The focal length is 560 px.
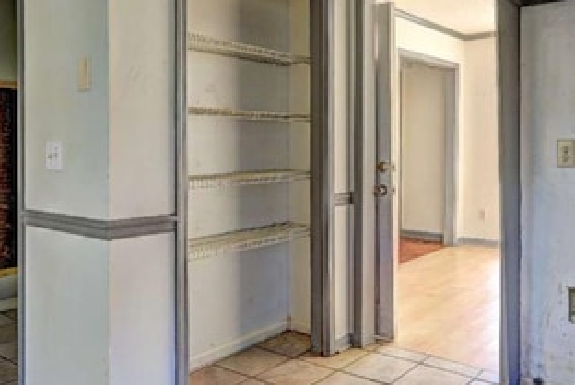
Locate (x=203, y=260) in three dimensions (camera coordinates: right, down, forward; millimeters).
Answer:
(-431, 358, 3128)

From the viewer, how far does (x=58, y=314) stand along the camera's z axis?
2435 millimetres

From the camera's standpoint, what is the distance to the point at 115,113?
214 cm

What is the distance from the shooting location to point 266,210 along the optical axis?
3.43 m

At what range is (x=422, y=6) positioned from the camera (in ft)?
15.4

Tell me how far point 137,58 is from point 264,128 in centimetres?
127

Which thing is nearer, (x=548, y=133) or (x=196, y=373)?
(x=548, y=133)

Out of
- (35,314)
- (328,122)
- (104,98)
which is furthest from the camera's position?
(328,122)

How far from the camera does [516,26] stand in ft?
8.02

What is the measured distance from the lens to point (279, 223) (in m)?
3.49

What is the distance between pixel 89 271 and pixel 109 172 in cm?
40

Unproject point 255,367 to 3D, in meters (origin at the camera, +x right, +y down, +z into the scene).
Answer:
(-0.15, 0.92, 3.09)

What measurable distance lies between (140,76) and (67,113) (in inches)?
13.3

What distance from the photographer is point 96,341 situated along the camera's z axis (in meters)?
2.25

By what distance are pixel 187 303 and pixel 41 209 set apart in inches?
28.2

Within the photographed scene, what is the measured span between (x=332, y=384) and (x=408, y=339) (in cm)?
75

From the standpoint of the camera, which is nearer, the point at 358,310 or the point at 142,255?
the point at 142,255

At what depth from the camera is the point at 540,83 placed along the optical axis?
8.00 ft

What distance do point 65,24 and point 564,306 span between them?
244cm

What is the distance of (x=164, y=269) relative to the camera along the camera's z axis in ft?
7.72

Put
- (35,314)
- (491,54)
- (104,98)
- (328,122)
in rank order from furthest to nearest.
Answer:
(491,54)
(328,122)
(35,314)
(104,98)

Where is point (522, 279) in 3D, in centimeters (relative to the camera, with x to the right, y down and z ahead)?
(112, 41, 257)
